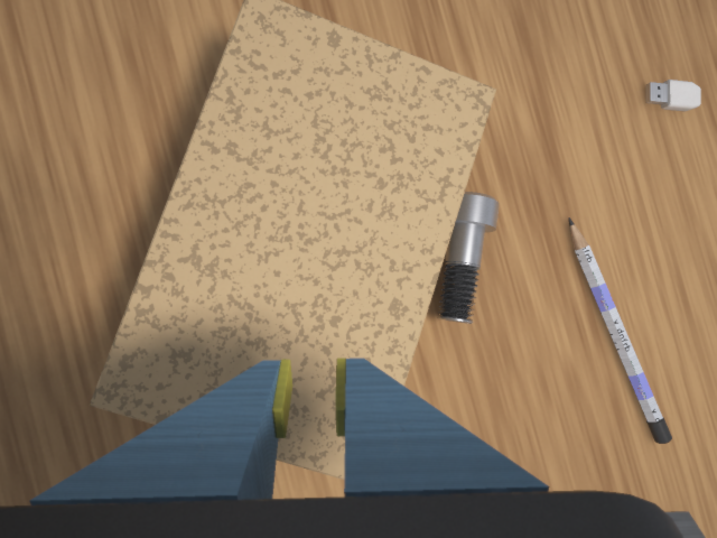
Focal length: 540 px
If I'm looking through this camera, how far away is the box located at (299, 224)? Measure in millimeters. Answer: Approximately 221 millimeters.
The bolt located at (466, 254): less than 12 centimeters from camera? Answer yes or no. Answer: No.
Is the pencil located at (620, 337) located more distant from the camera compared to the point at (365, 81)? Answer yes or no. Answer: Yes.
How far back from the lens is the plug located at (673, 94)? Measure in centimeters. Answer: 33.5 centimeters from the camera.
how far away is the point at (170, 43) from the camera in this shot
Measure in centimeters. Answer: Looks like 29.5 centimeters.
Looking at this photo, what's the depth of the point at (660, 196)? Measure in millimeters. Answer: Roughly 339 millimeters.
